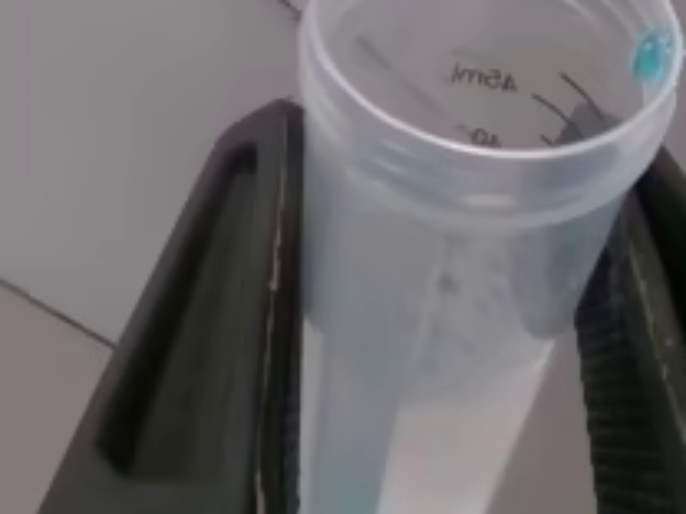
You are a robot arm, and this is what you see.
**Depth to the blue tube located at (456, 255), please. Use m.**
0.10 meters.

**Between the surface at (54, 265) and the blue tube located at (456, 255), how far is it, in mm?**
1056 millimeters.

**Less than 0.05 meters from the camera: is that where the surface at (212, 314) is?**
No.

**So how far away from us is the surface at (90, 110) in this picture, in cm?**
106 centimeters.

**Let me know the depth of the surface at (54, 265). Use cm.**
111 centimeters.

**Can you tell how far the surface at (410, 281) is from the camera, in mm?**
103 millimeters.

